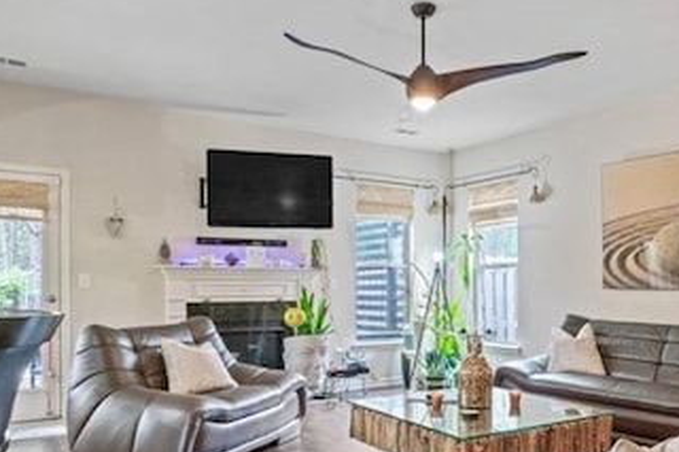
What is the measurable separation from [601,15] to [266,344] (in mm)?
4340

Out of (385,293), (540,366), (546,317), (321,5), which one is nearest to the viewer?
(321,5)

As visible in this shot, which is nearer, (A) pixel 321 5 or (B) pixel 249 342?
(A) pixel 321 5

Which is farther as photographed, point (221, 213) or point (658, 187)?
point (221, 213)

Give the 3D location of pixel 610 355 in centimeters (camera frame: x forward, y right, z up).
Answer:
(516, 220, -105)

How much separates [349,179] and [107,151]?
245 cm

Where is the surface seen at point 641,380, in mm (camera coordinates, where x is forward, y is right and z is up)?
(4649, 2237, -1142)

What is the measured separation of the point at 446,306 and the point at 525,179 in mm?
1725

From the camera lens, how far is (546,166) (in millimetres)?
6523

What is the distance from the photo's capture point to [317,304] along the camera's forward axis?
6995 mm

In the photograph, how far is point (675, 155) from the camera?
17.1 feet

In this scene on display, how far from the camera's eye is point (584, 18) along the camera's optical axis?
4062 mm

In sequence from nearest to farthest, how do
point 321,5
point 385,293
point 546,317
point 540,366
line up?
point 321,5, point 540,366, point 546,317, point 385,293

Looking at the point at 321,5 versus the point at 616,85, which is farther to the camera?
the point at 616,85

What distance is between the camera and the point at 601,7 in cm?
391

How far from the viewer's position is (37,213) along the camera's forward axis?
5.87 meters

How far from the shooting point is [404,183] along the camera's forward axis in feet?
25.2

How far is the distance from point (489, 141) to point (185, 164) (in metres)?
3.20

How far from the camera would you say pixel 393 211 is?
761 cm

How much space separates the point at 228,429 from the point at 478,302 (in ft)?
13.1

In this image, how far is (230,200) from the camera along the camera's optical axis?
662 cm

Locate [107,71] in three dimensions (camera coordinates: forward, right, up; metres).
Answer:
(5.44, -1.75, 1.15)

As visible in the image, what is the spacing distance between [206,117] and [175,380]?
9.88 ft
